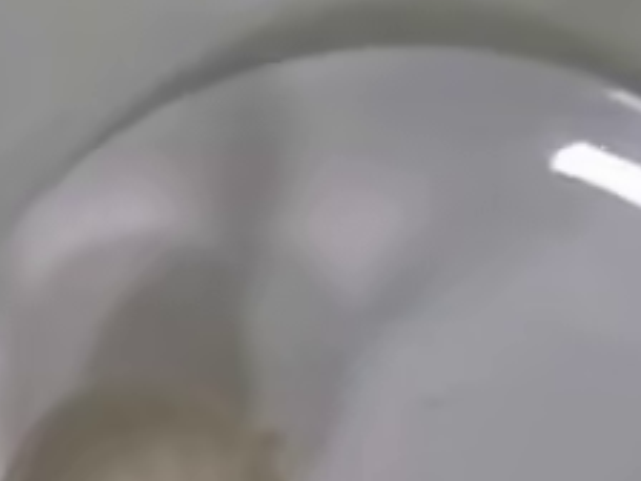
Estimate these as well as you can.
What's the camera depth reading for the point at (27, 173) in inches?
=> 11.4
Taking depth into account, what's the distance between the point at (27, 173) and the point at (330, 290) in inches?
=> 4.0
Say the depth of the point at (4, 133). (Unit: inches)
=> 11.4
Let me know the depth of the point at (184, 264). (Unit: inches)
=> 11.0
What depth does the camera see the point at (427, 190) at in inches?
=> 11.6
how far between the point at (4, 133) and the point at (427, 190)
(Unit: inches)
=> 5.2
Estimate how far the point at (184, 264) lies from the point at (147, 327) in the physical scene. (Unit: inches)
=> 0.9
